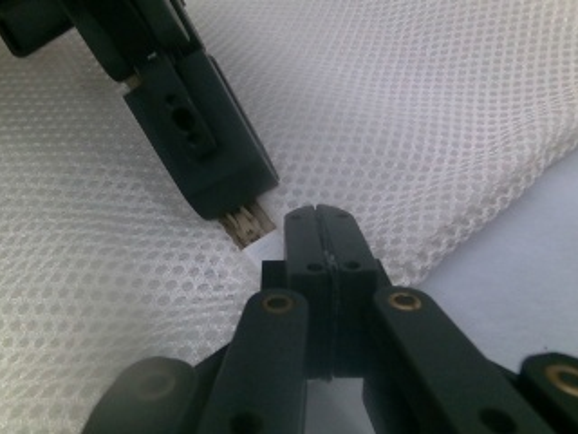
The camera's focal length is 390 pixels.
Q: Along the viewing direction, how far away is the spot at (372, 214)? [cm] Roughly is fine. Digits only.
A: 11
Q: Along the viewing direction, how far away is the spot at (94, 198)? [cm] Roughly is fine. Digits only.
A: 11
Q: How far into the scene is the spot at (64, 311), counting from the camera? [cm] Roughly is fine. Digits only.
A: 9
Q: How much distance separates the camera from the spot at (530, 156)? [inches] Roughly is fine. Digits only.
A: 5
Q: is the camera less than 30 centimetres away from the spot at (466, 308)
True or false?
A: True.
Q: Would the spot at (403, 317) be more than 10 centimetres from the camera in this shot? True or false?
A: False.
